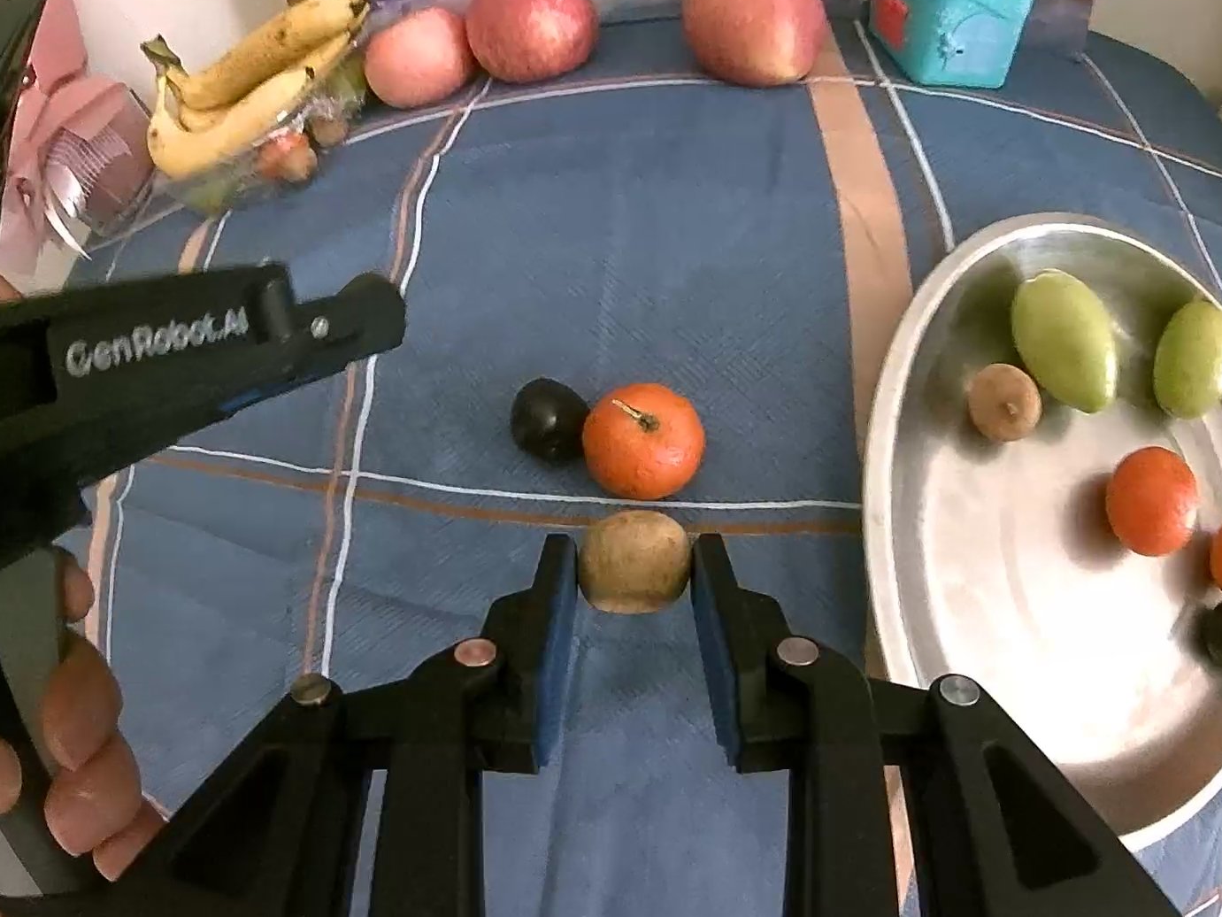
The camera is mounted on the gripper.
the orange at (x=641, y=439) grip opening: 3 cm
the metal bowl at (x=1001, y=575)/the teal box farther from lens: the teal box
